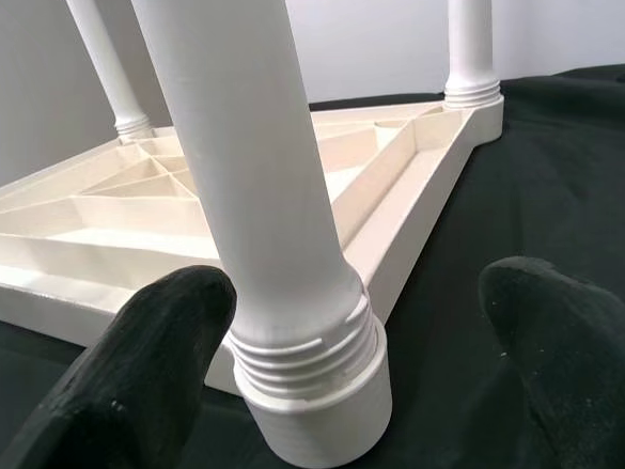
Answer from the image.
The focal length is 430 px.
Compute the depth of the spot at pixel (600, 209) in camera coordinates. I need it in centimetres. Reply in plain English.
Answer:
Maybe 26.5 centimetres.
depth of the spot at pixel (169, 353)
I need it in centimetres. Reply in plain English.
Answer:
The camera is 6.8 centimetres from the spot at pixel (169, 353).
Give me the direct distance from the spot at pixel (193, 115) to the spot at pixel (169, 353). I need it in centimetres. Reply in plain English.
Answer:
6.4 centimetres or so.
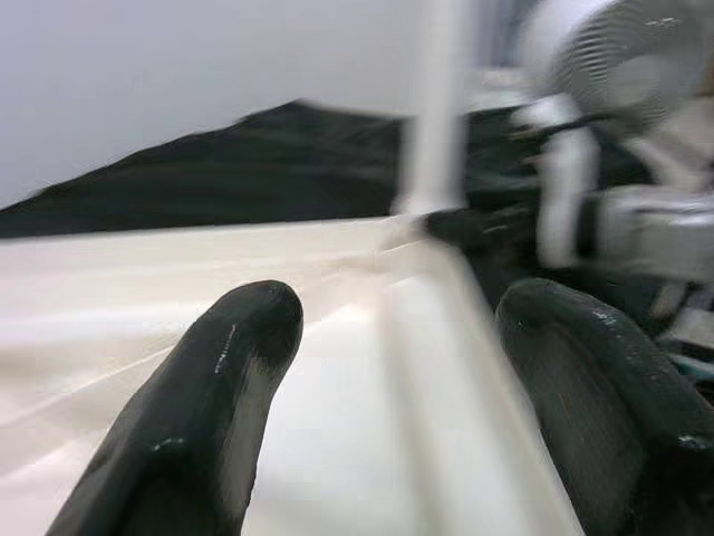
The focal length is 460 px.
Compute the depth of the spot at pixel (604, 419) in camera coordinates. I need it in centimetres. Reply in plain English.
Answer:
Maybe 6.4 centimetres.
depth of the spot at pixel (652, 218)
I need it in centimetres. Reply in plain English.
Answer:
The camera is 27.2 centimetres from the spot at pixel (652, 218).
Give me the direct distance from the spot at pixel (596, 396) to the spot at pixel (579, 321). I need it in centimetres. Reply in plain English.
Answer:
1.2 centimetres or so.
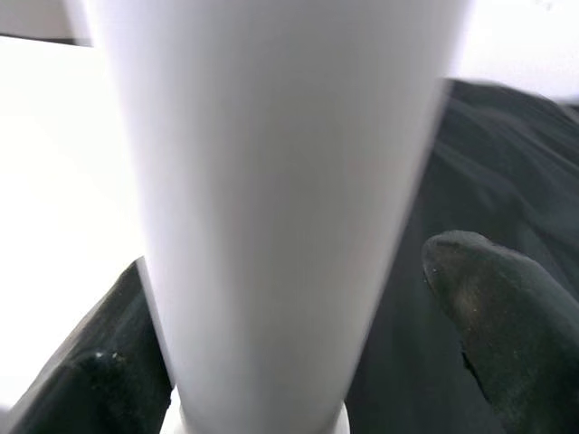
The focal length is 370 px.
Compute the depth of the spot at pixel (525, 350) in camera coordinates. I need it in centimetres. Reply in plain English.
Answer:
Maybe 6.3 centimetres.
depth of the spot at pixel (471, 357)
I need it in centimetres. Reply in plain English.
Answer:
The camera is 7.6 centimetres from the spot at pixel (471, 357).
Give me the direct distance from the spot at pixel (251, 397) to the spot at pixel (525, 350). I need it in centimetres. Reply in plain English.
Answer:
4.8 centimetres or so.
